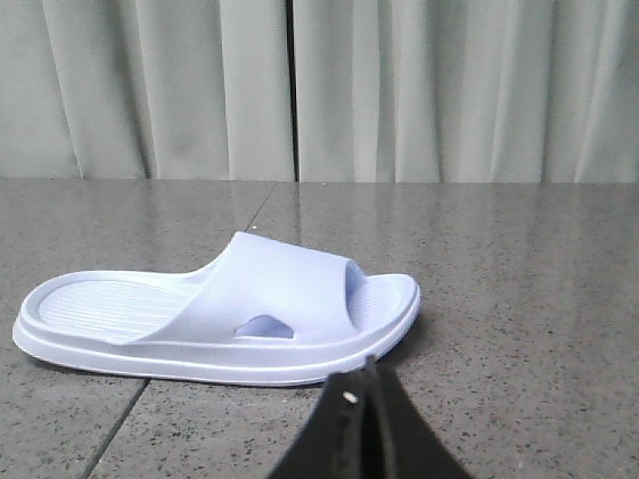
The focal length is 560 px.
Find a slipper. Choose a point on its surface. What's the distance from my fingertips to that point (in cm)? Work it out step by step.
Where the fingertips would meet: at (366, 413), depth ≈ 11.7 cm
Slipper: at (231, 313), depth ≈ 30.0 cm
Forward = object depth - fingertip depth = 30.0 - 11.7 = 18.3 cm
Right of the fingertips ≈ -6.7 cm
Down from the fingertips ≈ -0.3 cm
Total distance = √(forward² + right² + down²) = √(18.3² + (-6.7)² + (-0.3)²) = 19.5 cm
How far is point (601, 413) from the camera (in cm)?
28.1
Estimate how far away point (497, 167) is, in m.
0.723
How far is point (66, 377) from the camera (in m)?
0.312
